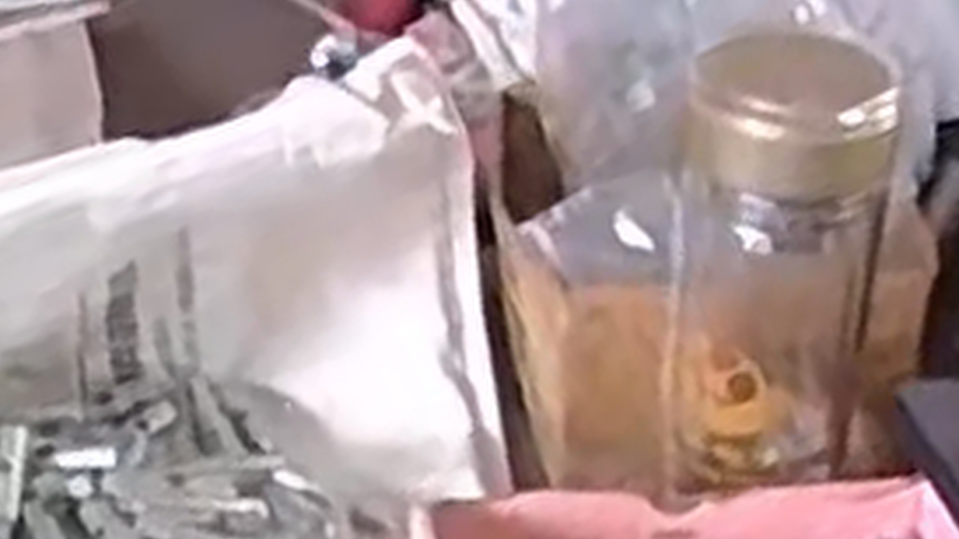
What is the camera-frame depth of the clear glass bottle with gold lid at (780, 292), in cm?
62.8
